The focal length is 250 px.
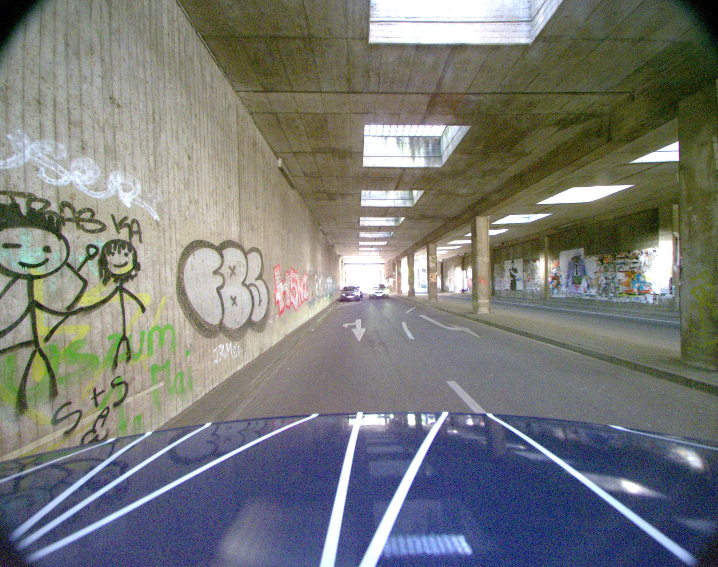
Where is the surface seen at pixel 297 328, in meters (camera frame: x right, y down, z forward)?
(-2.18, 1.44, 8.70)

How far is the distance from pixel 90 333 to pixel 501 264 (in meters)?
26.4

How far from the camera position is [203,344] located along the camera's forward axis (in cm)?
342

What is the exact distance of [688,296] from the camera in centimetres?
378

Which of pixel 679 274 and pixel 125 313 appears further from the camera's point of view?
pixel 679 274

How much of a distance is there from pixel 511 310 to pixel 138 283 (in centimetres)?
1530

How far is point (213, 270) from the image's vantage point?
12.2 ft

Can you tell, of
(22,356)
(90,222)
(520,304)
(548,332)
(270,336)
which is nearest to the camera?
(22,356)

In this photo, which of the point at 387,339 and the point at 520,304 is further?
the point at 520,304

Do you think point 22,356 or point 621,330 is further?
point 621,330

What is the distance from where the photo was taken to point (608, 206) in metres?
11.5

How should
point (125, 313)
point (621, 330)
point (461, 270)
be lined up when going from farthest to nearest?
1. point (461, 270)
2. point (621, 330)
3. point (125, 313)

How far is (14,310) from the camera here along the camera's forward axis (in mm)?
1574

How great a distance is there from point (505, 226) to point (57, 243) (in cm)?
1790

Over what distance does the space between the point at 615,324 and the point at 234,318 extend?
12.2m

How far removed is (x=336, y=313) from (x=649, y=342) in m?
11.9

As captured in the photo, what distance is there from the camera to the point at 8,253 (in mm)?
1537

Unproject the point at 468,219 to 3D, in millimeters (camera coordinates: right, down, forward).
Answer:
(4784, -2977, 11213)

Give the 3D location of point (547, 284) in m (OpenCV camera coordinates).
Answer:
(13.06, -0.11, 17.63)

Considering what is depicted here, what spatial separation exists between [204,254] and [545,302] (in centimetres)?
2022

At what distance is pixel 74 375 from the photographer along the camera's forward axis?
1.89m

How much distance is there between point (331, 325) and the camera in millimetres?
10415

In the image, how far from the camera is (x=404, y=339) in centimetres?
743
